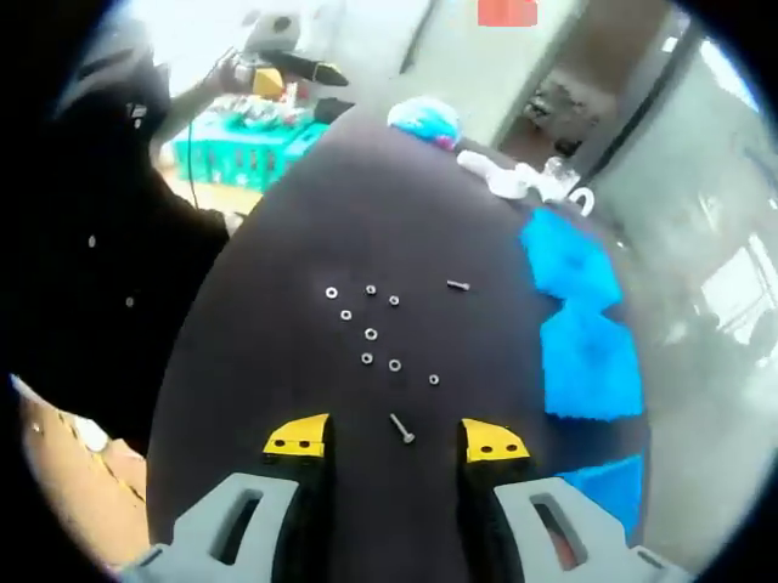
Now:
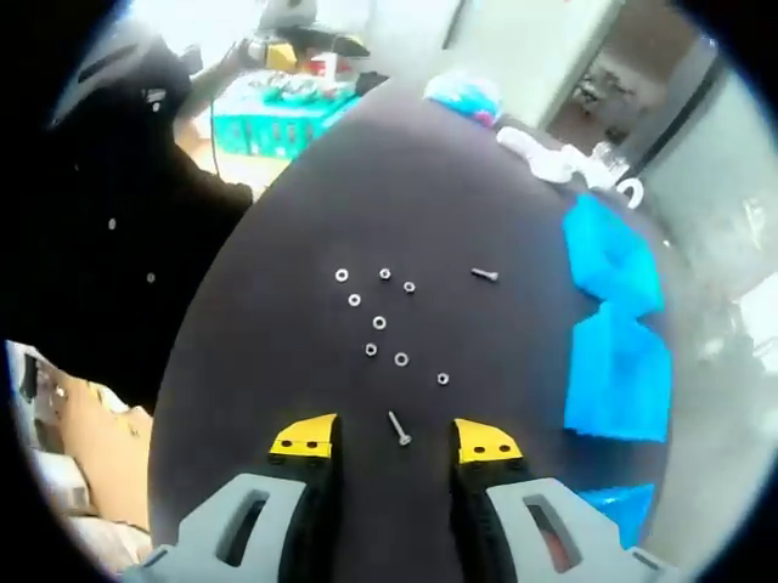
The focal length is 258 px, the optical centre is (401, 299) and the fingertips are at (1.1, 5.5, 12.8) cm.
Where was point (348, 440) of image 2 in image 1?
[340, 439]
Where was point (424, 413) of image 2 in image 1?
[420, 412]
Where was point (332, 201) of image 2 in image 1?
[315, 223]
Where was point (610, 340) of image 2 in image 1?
[578, 334]
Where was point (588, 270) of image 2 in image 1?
[549, 274]
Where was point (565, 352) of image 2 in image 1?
[536, 348]
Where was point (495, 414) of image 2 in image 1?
[483, 408]
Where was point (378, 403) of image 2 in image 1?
[377, 406]
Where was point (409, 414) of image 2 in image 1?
[407, 414]
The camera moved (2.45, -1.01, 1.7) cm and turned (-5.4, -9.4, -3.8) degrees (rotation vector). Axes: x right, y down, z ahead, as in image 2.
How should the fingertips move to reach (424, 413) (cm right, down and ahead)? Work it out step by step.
Same point in image 1: (420, 412)
Lens distortion: small
With the camera's turn undone = (420, 412) rotated by (5.4, 9.4, 3.8) degrees = (455, 389)
Disparity in x = 455 - 424 = 31 px
Pixels from centre = 455 - 401 = 54 px
Depth = (focal length * move right - pixels from centre * move ahead) / disparity = (258 * 2.45 - 54 * 1.7) / 31 = (632.1 - 91.8) / 31 = 540.3 / 31 = 17.4 cm
Right of the camera ≈ 1.7 cm
Down from the camera ≈ 8.3 cm
From the fingertips = (right, down, depth) - fingertips = (1.7, 8.3, 17.4) - (1.1, 5.5, 12.8) = (0.6, 2.8, 4.6) cm
Between the fingers? no
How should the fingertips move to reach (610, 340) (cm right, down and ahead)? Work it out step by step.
Same point in image 1: (578, 334)
Lens distortion: too large to triangulate
Depth by eye ≈ 16.7 cm
Right of the camera ≈ 18.1 cm
Down from the camera ≈ 3.6 cm
From the fingertips = (right, down, depth) - fingertips = (18.1, 3.6, 16.7) - (1.1, 5.5, 12.8) = (17.0, -1.9, 3.9) cm
Between the fingers? no
